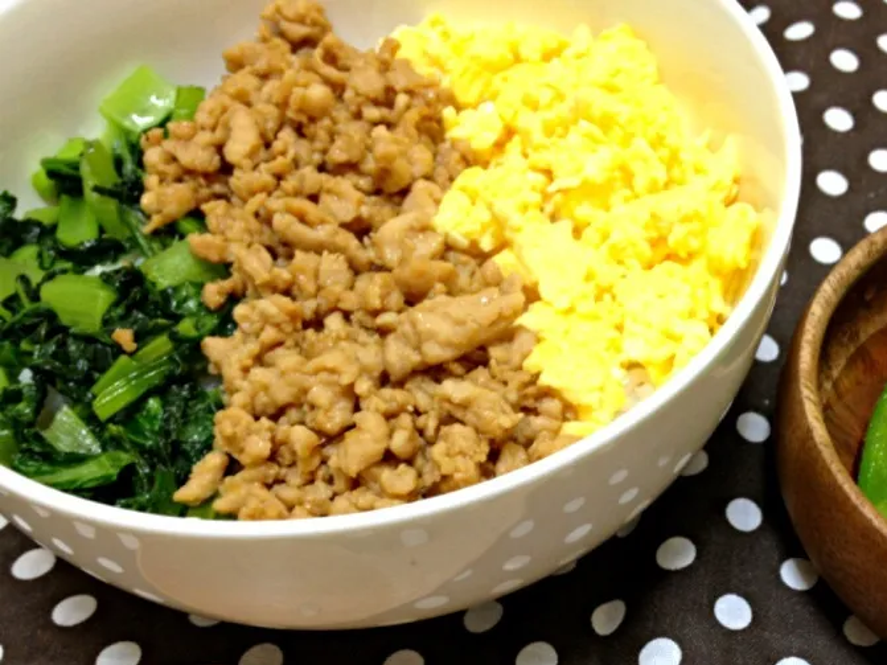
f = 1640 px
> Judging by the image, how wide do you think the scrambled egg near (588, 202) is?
6.8 cm
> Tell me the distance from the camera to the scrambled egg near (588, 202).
29.2 cm
